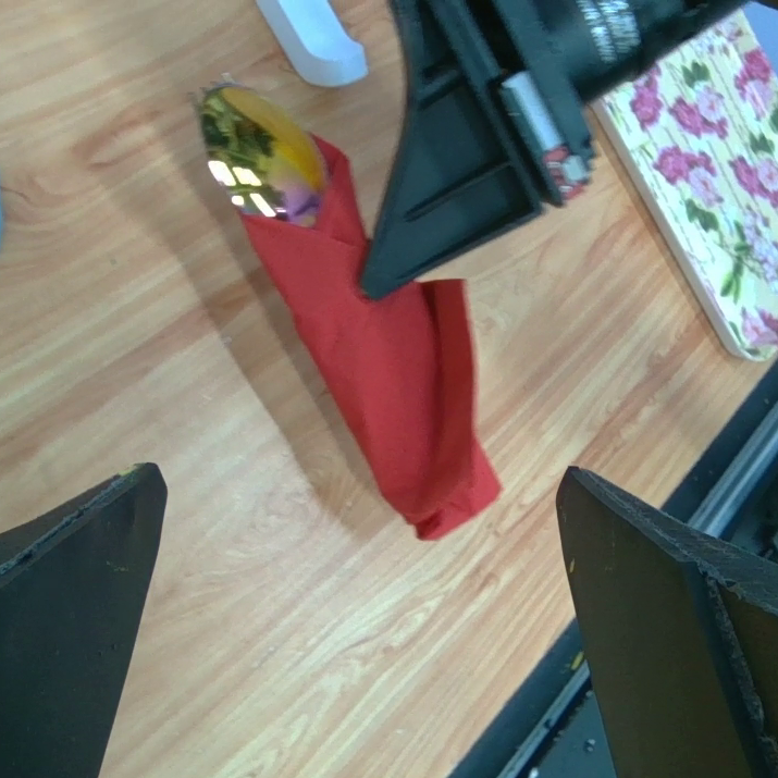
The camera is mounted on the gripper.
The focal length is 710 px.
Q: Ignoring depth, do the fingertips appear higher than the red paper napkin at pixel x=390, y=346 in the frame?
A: no
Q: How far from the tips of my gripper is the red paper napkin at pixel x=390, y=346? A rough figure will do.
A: 167 millimetres
